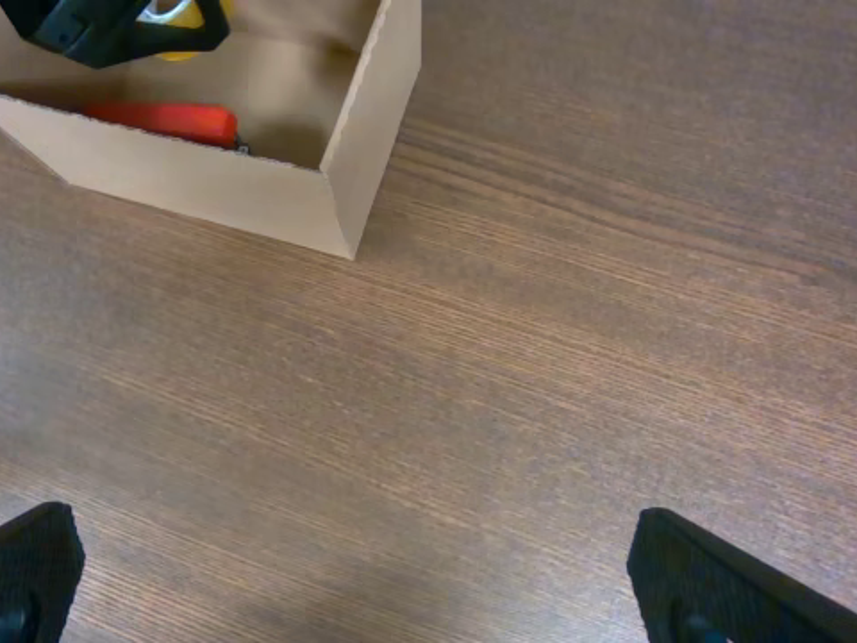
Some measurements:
The gripper should point straight at the box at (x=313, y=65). How far must it move in each in-plane direction?
Answer:
Jog 3.0 cm to the left and 6.6 cm up.
Compute the distance along the gripper's forward axis from the finger tips to the box.
Answer:
It's 32.8 cm.
